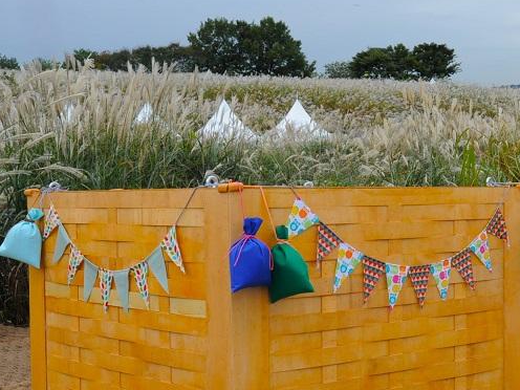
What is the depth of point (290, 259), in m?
2.816
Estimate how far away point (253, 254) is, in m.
2.754
